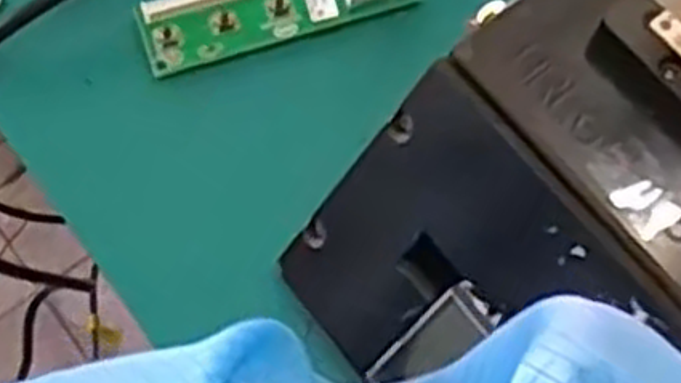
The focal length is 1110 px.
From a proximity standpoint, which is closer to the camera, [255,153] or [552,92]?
[552,92]

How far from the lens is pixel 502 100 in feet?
0.98

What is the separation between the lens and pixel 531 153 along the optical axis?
0.29 meters

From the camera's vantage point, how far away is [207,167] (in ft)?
1.29

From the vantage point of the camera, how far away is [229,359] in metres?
0.27

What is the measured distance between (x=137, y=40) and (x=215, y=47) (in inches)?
1.11

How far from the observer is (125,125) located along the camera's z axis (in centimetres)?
38.6

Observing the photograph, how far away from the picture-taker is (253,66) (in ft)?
1.29

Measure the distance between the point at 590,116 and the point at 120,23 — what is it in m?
0.18

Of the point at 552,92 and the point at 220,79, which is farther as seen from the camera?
the point at 220,79

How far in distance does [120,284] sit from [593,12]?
18.7 centimetres

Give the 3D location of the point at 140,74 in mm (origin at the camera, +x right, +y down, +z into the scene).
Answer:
(-71, -41, 388)

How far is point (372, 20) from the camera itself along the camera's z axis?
0.40 metres

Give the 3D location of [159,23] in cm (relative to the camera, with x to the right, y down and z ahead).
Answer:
(-6.4, -6.0, 38.8)

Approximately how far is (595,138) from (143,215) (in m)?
0.17

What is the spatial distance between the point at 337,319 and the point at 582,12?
12.5 cm

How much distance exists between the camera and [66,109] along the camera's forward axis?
0.38 meters

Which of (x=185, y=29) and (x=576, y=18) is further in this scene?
(x=185, y=29)

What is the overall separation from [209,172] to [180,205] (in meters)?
0.02

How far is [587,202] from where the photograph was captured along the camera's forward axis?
11.40 inches

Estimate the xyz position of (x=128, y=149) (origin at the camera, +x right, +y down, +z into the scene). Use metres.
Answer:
(-0.074, -0.015, 0.386)
